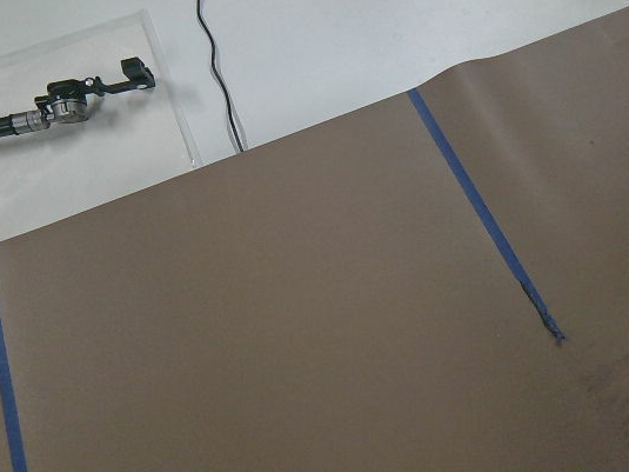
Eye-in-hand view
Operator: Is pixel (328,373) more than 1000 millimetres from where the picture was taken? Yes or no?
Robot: No
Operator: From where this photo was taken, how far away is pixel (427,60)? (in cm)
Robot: 64.7 centimetres
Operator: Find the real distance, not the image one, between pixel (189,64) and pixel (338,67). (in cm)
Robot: 17.8 centimetres
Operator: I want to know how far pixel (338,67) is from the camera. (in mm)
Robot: 647 millimetres
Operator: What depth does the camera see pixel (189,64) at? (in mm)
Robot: 656 millimetres
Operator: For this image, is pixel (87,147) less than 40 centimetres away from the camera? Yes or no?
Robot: No
